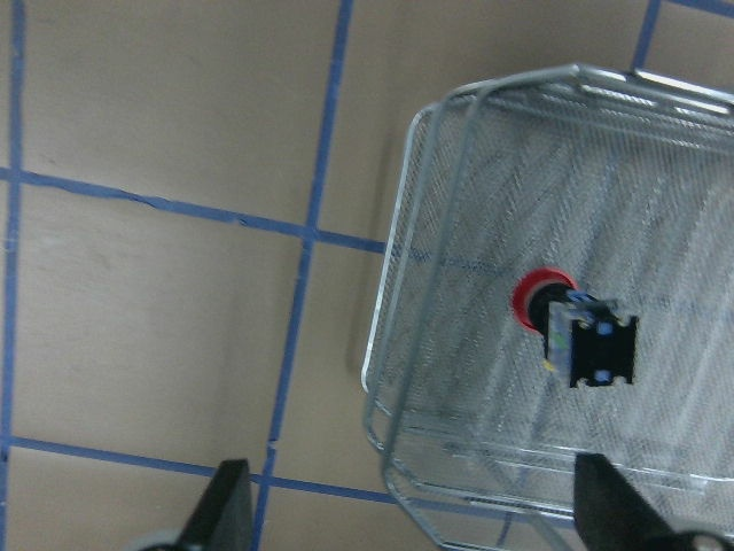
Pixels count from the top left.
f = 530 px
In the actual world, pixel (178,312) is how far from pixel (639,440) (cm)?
45 centimetres.
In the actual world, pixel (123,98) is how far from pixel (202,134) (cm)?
7 centimetres.
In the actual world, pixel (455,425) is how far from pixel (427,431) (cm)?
3 centimetres.
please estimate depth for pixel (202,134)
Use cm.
46 centimetres.
